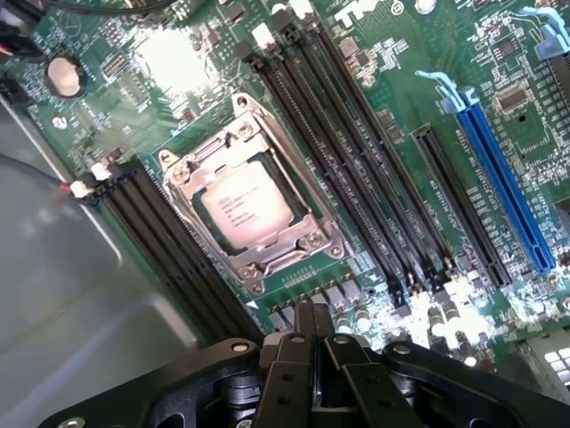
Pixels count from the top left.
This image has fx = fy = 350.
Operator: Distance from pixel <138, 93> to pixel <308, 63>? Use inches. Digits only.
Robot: 3.8
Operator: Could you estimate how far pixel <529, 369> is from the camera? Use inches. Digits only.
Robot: 7.3
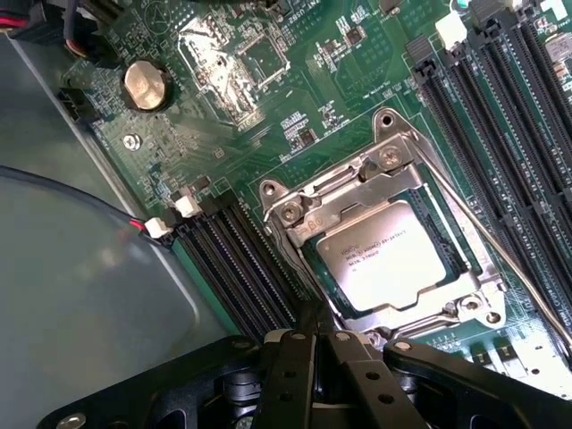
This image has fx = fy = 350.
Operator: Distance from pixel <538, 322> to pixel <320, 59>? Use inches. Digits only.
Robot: 5.5
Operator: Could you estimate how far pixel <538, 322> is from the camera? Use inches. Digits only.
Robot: 5.7
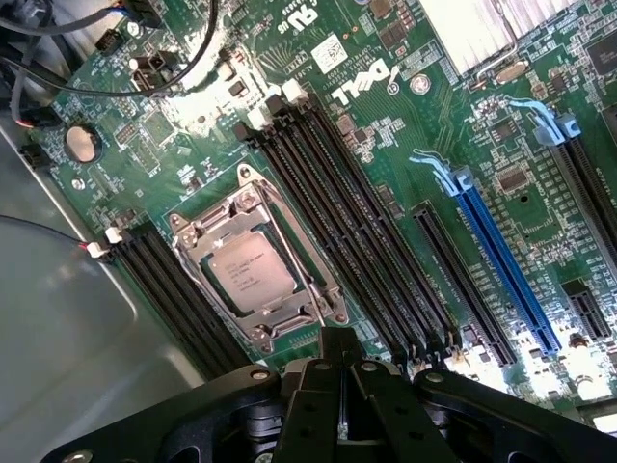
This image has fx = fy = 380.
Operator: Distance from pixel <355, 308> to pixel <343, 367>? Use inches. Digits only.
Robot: 3.8
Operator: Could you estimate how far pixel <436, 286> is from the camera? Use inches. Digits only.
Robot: 7.5
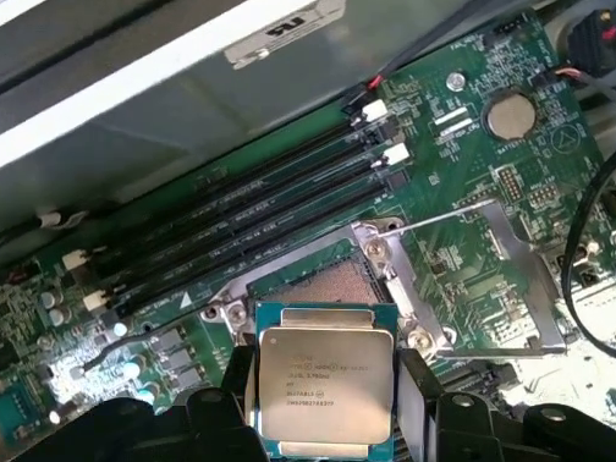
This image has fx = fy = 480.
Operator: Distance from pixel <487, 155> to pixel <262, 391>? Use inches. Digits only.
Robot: 5.8
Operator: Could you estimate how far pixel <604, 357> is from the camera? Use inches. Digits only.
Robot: 8.9
